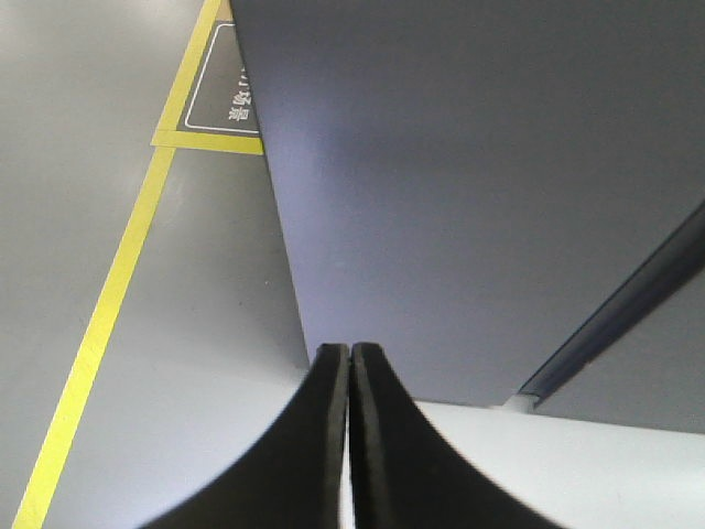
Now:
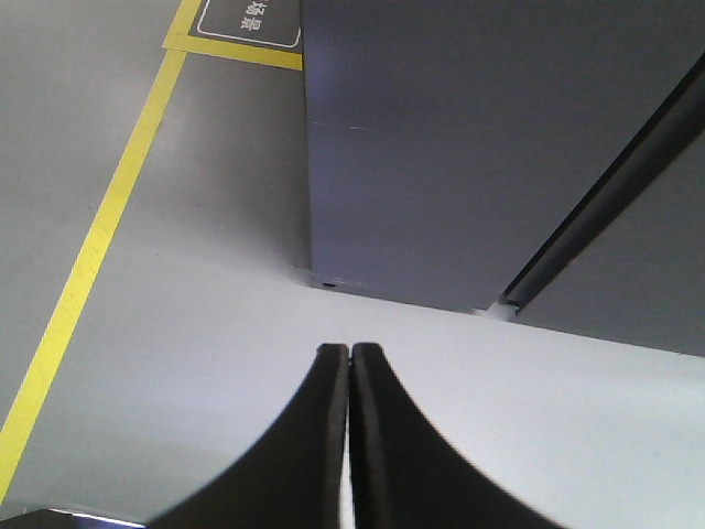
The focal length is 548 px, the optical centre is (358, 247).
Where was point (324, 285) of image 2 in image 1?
hidden
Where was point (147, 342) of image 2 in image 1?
[144, 466]
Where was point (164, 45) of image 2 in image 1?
[153, 142]
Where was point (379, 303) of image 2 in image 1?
hidden
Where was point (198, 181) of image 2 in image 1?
[192, 282]
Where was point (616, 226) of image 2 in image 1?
[632, 333]
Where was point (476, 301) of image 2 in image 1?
[490, 394]
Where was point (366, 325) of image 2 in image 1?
hidden
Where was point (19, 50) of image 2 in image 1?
[7, 159]
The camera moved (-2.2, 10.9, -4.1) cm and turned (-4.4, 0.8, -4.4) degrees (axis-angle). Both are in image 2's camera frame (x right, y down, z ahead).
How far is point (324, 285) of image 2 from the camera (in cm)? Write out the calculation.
Same point in image 1: hidden, so can't triangulate
Depth by eye ≈ 116.5 cm
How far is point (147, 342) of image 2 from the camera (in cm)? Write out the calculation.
Same point in image 1: (144, 466)
Lens distortion: small
Corrected for the turn = (144, 466) rotated by (4.4, -0.8, 4.4) degrees = (127, 403)
Shift in y = 403 - 342 = 61 px
Pixels from centre = 403 - 247 = 156 px
Depth = (focal length · move down - pixels from centre · move ahead) / shift = (548 · 10.9 - 156 · (-4.1)) / 61 = (5973.2 - (-639.6)) / 61 = 6612.8 / 61 = 108.4 cm
